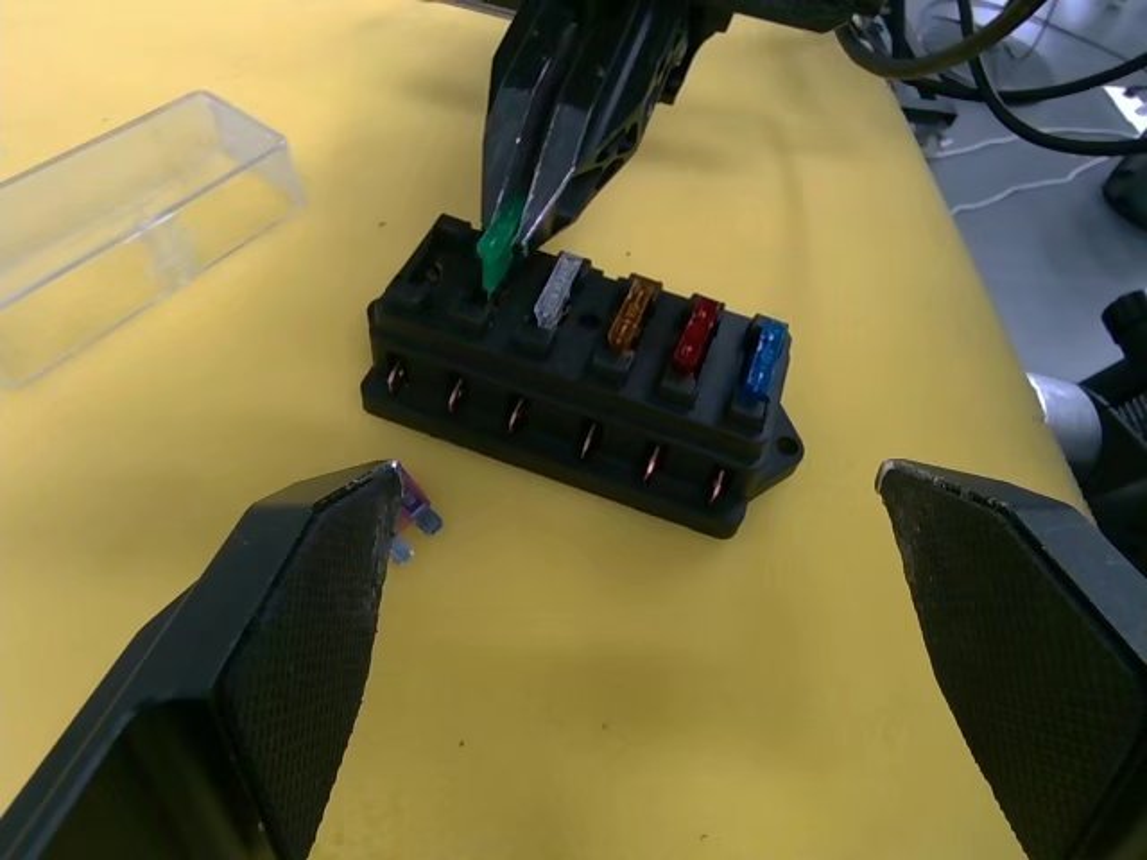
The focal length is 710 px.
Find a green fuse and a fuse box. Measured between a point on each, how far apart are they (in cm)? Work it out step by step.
Green fuse: pixel (495, 246), depth ≈ 15.6 cm
Fuse box: pixel (622, 389), depth ≈ 15.6 cm
Difference in the image plane ≈ 4.2 cm
Depth difference = 15.6 - 15.6 = 0.0 cm
Total distance = sqrt(difference in the image plane^2 + depth difference^2) = sqrt(4.2^2 + 0.0^2) = 4.2 cm
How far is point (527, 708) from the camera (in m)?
0.139
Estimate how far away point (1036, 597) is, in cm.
6.9
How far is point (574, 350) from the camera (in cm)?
16.0
